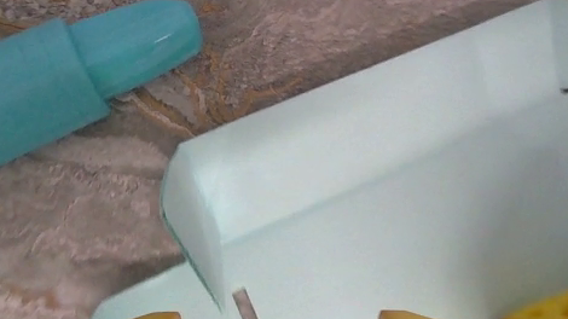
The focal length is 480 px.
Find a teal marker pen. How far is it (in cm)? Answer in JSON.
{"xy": [0, 106], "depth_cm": 12.9}
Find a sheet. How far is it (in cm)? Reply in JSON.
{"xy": [423, 221], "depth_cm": 17.9}
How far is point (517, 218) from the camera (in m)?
0.184
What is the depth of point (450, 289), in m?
0.181
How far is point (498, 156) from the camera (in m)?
0.183
